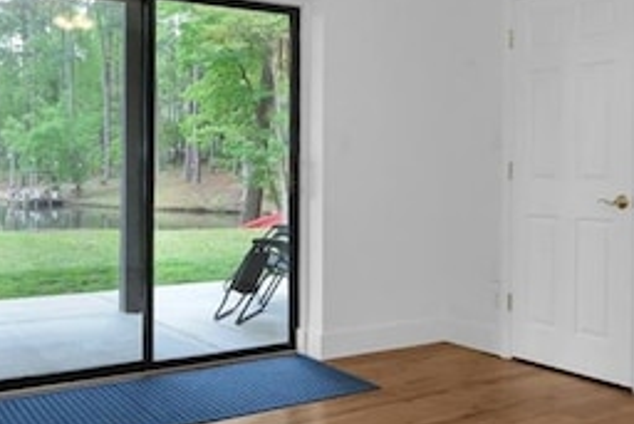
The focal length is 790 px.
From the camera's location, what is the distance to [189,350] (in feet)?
14.5

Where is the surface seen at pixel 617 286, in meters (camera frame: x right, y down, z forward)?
(1.53, 0.37, 4.09)

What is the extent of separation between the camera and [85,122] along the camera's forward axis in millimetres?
4019

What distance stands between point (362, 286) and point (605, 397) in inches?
58.3

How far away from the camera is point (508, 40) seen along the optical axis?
15.2ft

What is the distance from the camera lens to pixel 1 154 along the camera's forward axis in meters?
3.82

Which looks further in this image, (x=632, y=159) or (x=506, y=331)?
(x=506, y=331)

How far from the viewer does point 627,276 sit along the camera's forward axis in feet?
13.2

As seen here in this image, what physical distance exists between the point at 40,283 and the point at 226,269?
3.50 feet

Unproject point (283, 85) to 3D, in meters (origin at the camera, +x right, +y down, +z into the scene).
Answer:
(-0.20, -0.75, 4.65)

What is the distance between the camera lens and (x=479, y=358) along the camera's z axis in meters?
4.69

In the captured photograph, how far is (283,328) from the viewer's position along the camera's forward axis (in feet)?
15.6

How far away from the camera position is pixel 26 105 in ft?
12.7

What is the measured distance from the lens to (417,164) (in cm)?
495

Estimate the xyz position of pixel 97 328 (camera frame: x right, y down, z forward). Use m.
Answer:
(-1.16, 0.61, 4.18)

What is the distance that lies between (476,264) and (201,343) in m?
1.73

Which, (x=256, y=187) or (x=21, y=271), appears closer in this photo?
(x=21, y=271)

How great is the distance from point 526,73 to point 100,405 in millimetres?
2911

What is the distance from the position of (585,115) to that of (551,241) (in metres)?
0.73
